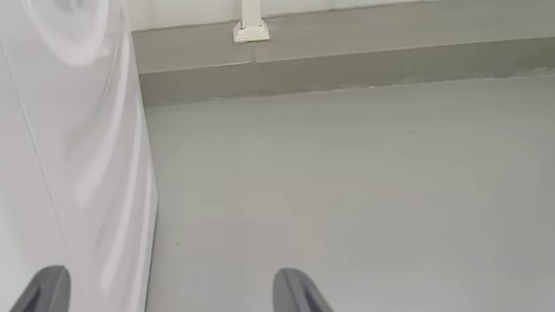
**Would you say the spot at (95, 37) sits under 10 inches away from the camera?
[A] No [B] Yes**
A

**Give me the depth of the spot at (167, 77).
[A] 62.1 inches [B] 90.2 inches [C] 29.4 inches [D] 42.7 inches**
D

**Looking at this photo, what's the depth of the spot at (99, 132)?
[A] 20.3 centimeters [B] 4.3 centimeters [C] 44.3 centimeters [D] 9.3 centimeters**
C

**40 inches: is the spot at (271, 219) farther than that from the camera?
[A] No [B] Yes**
A

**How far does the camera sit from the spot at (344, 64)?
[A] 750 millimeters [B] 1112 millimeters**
B

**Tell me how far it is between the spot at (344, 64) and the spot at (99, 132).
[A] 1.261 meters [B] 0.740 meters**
B

